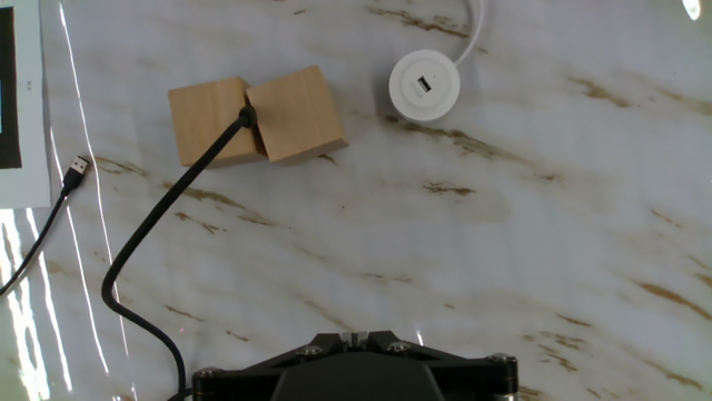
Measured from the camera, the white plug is 421 mm away.
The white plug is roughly 59 mm across.
